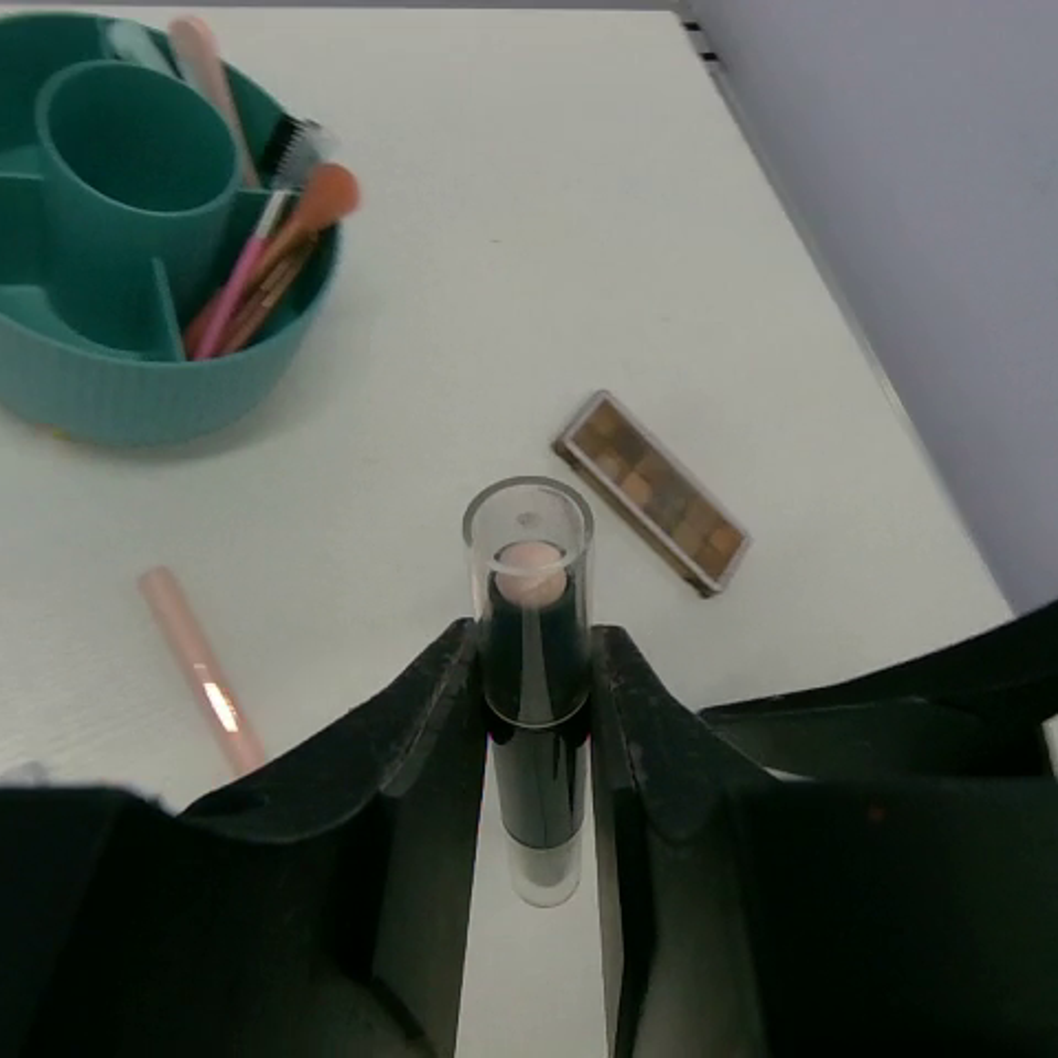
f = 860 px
### which is bigger between the teal cup located at 137,153 and the brown palette
(A) the teal cup (B) the brown palette
B

### How wide is the teal cup located at 137,153 from the gripper's point of view?
(A) 63 millimetres (B) 242 millimetres (C) 124 millimetres (D) 32 millimetres
A

### Which is the far one, the brown palette or the teal cup located at 137,153?
(A) the brown palette (B) the teal cup
A

### Camera distance of the pale pink stick located at 164,594?
(A) 354 millimetres (B) 706 millimetres
A

